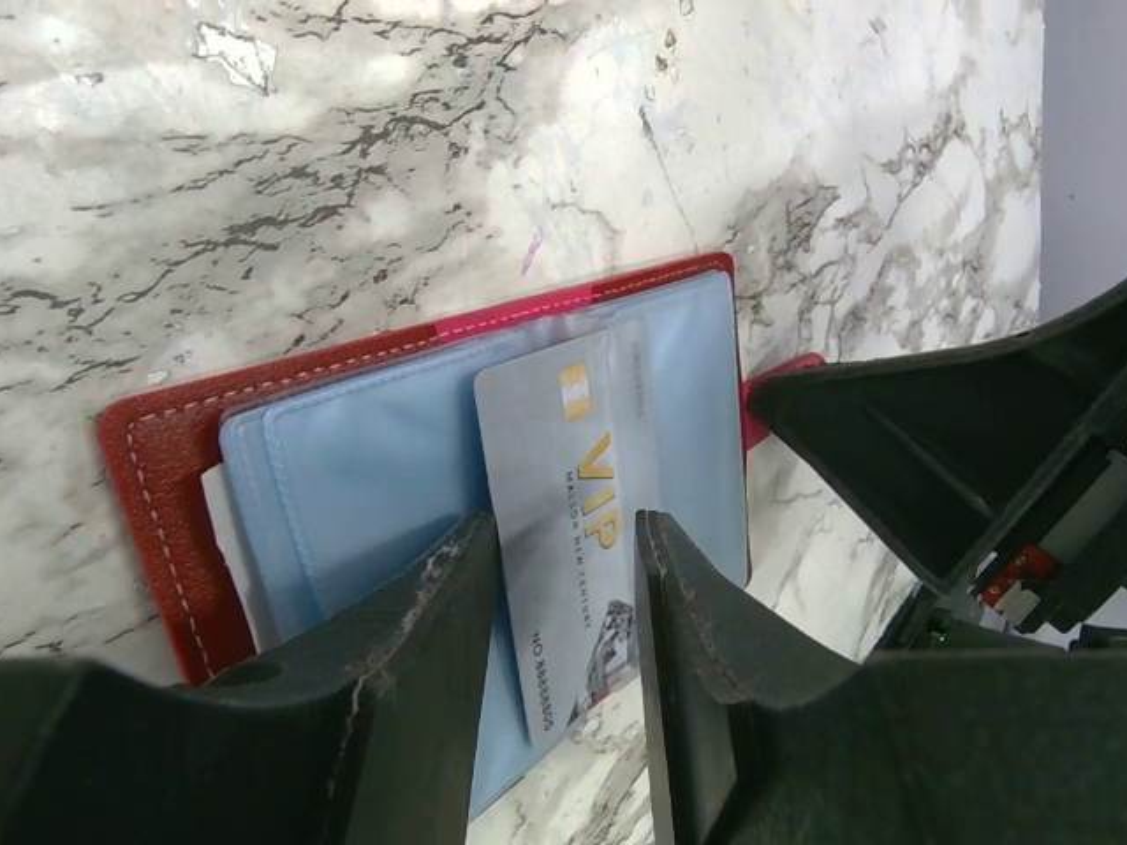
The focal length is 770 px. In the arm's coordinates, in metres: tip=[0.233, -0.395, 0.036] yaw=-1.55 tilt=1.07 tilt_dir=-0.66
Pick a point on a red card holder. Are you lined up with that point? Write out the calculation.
Red card holder: at (161, 426)
Going straight down, the gripper lands at: (522, 517)
Offset right in the image ~ -0.065 m
Offset up in the image ~ 0.024 m
Image right, in the arm's axes = (cos(yaw), sin(yaw)) = (cos(-1.55), sin(-1.55)) = (0.021, -1.000)
Image up, in the arm's axes = (-sin(yaw), cos(yaw)) = (1.000, 0.021)
Move = offset right * image right + offset up * image up = -0.065 * (0.021, -1.000) + 0.024 * (1.000, 0.021) = (0.023, 0.066) m
Goal = tip + move = (0.233, -0.395) + (0.023, 0.066) = (0.256, -0.329) m
Distance to move = sqrt(0.023**2 + 0.066**2) = 0.070 m
Lined up (within 0.02 m)? 0.070 >= 0.02, so no
